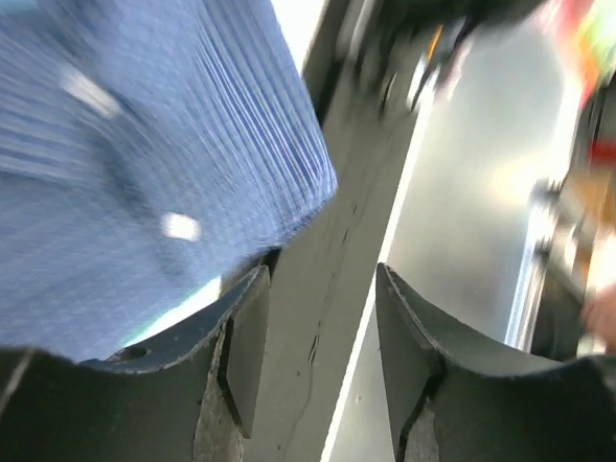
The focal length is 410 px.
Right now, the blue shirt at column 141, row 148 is 11.0 cm from the gripper tips.
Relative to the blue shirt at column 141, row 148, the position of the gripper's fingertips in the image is lower.
